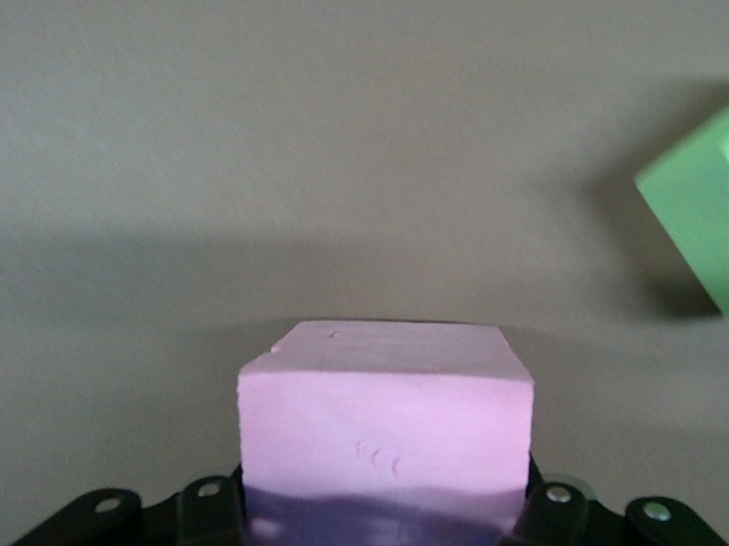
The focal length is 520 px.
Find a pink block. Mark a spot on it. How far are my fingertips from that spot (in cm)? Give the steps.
Where the fingertips would meet: at (396, 456), depth ≈ 16.4 cm
Pink block: at (387, 428), depth ≈ 10.6 cm
Ahead = object depth - fingertip depth = 10.6 - 16.4 = -5.8 cm
Right of the fingertips ≈ 0.2 cm
Down from the fingertips ≈ -2.8 cm
Total distance = √(ahead² + right² + down²) = √((-5.8)² + 0.2² + (-2.8)²) = 6.4 cm
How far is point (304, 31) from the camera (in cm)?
17.1
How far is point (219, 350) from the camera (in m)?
0.179
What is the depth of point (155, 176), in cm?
17.5
